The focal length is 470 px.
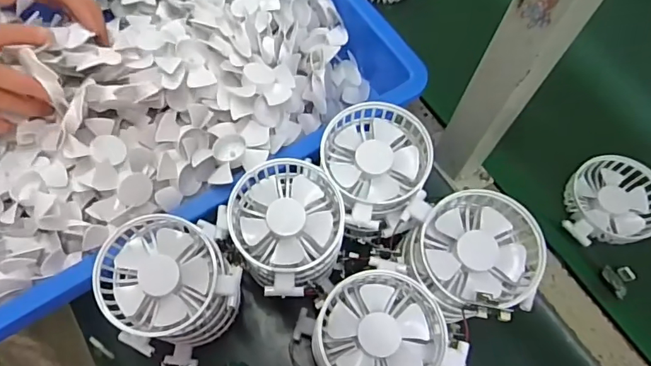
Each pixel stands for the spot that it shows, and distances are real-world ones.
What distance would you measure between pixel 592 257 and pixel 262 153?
34.1cm

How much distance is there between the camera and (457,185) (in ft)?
1.695

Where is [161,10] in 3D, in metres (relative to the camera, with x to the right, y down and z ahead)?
(-0.198, -0.206, 0.564)

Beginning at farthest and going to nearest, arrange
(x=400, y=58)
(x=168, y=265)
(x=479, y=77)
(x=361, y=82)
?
(x=361, y=82) > (x=400, y=58) > (x=479, y=77) > (x=168, y=265)

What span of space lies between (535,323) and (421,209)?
0.178m

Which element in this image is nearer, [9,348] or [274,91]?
[274,91]

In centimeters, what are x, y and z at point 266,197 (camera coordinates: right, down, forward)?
(-5.0, 1.3, 38.9)

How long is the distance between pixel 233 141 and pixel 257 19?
15.3 cm

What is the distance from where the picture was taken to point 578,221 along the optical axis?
486mm

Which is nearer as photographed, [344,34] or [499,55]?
[499,55]

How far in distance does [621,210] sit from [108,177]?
49.7 cm

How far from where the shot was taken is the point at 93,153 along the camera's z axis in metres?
0.405

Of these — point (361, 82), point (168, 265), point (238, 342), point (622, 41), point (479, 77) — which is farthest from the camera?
point (622, 41)

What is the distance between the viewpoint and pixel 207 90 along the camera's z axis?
45.6 centimetres

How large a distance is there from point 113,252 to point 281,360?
0.616 feet

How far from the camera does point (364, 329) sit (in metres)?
0.344

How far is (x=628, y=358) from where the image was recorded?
453mm

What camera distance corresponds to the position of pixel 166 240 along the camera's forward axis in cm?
36.0

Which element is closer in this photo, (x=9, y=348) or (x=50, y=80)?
(x=50, y=80)

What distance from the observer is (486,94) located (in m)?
0.404

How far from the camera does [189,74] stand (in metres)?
0.449

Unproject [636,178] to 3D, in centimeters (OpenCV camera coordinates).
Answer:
(31.6, -0.3, 51.5)

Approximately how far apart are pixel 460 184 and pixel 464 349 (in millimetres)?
215
